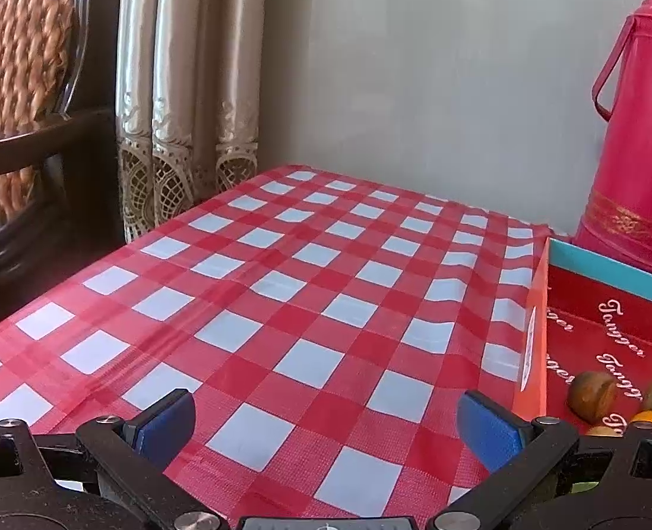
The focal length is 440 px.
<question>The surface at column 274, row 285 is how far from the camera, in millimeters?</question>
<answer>about 323 millimeters</answer>
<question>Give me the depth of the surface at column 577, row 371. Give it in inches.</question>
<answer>about 10.3 inches</answer>
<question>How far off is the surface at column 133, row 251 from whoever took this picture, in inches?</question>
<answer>about 13.7 inches</answer>
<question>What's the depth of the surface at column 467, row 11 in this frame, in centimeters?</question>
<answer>about 48.4 centimeters</answer>
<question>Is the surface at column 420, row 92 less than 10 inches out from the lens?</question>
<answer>nope</answer>
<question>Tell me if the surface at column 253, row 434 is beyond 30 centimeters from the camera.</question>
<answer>nope</answer>
